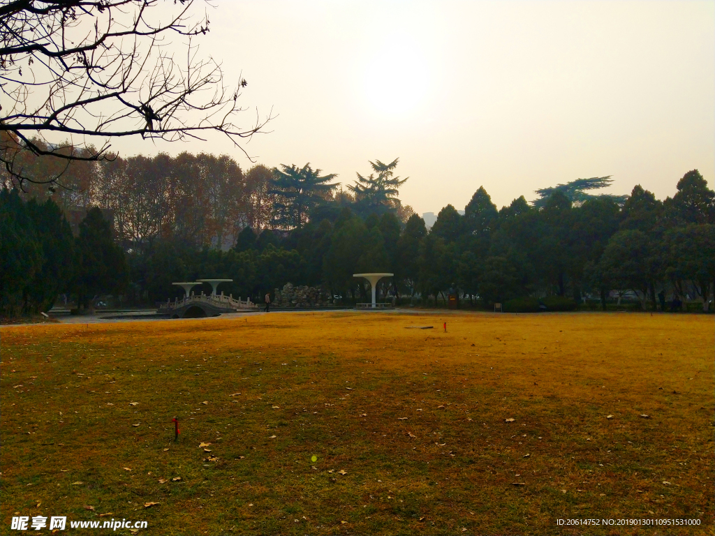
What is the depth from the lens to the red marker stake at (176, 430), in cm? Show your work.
Opposite edges: (173, 417), (177, 440)
Physical size parallel to the image plane ≈ 35.1 cm
Apparent size = √((177 − 173)² + (440 − 417)²) = 23 px
Focal length ≈ 550 px
Depth = focal length × physical size ÷ apparent size = 550 × 35.1 ÷ 23 = 839.3 cm
